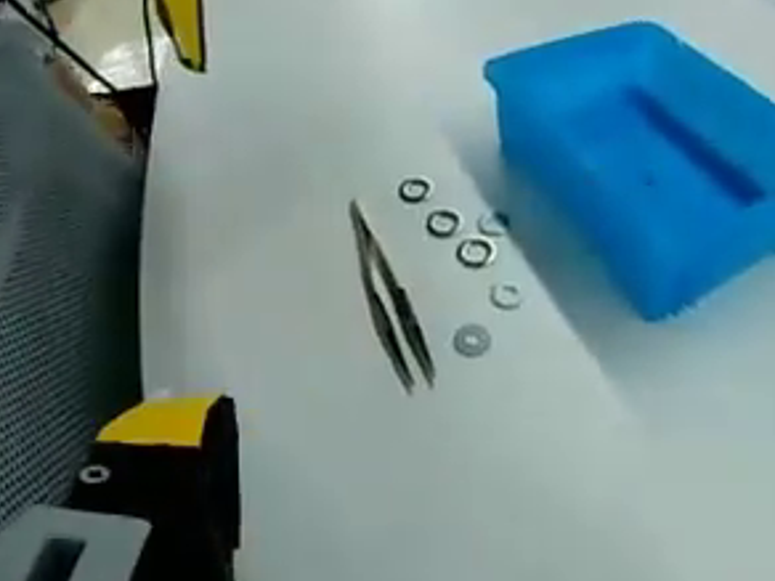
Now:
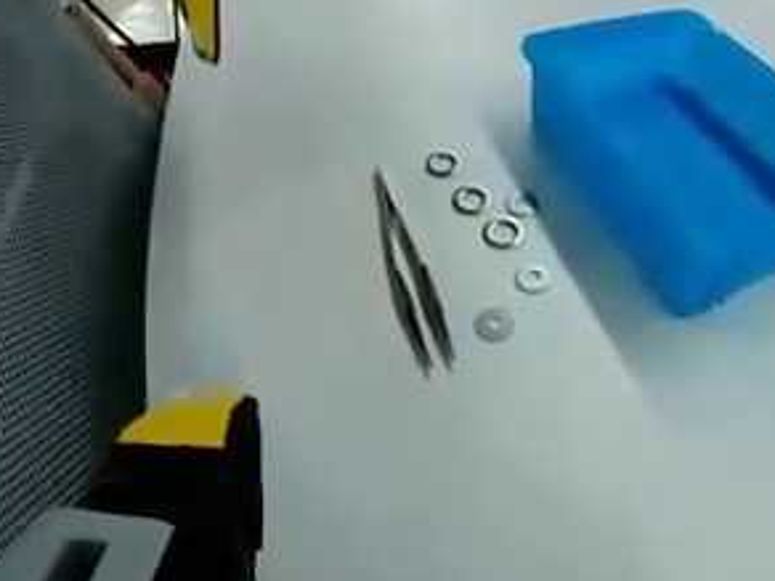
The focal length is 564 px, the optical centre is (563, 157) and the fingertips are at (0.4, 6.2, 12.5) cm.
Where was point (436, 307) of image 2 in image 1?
[415, 327]
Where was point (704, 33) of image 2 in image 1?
[665, 43]
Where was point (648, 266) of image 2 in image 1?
[619, 274]
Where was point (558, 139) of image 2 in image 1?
[526, 158]
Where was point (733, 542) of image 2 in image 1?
[720, 538]
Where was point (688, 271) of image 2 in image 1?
[658, 277]
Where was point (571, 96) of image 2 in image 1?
[537, 116]
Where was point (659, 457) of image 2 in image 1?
[640, 458]
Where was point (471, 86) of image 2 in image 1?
[440, 112]
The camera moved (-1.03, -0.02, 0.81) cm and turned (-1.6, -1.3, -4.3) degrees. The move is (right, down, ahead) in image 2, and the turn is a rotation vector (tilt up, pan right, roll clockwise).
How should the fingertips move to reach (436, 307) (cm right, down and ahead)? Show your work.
Same point in image 1: (415, 327)
Lens distortion: too large to triangulate
Depth by eye ≈ 23.0 cm
Right of the camera ≈ -5.4 cm
Down from the camera ≈ 6.4 cm
Offset = (right, down, depth) − fingertips = (-5.4, 6.4, 23.0) − (0.4, 6.2, 12.5) = (-5.8, 0.2, 10.5) cm
If I closed now, would that point be between the fingertips? no
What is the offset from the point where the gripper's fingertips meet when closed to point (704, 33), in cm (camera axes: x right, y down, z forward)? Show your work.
Same point in image 1: (665, 43)
Lens distortion: too large to triangulate
Depth by eye ≈ 33.4 cm
Right of the camera ≈ 8.7 cm
Down from the camera ≈ -7.7 cm
Offset = (right, down, depth) − fingertips = (8.7, -7.7, 33.4) − (0.4, 6.2, 12.5) = (8.3, -13.9, 20.9) cm
If I closed now, would that point be between the fingertips? no
